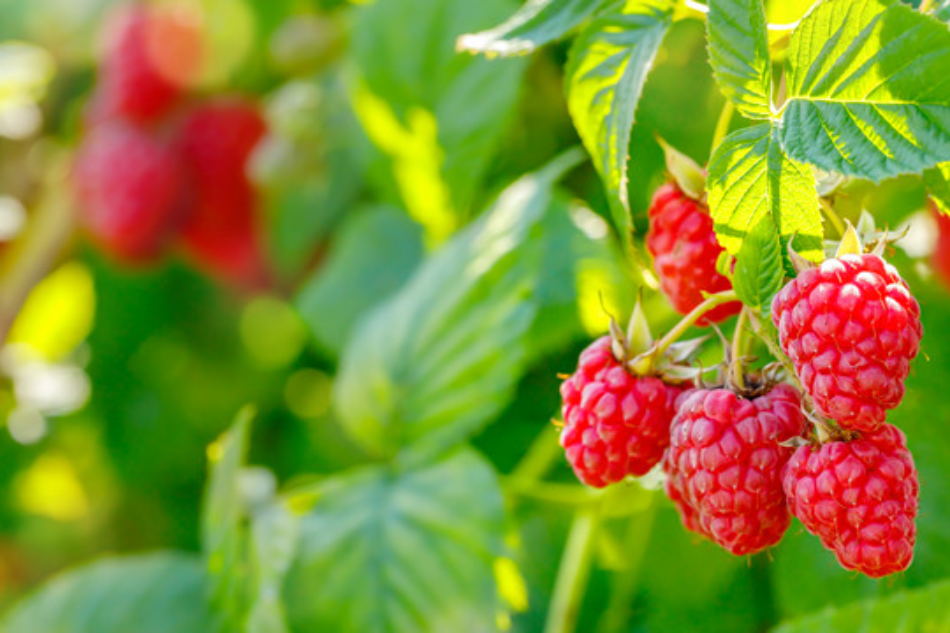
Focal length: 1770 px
The estimated depth of the green stem seen at 692,319 from the camera is 8 inches.
The distance between the lens and the green leaf seen at 447,331 is 12 inches.
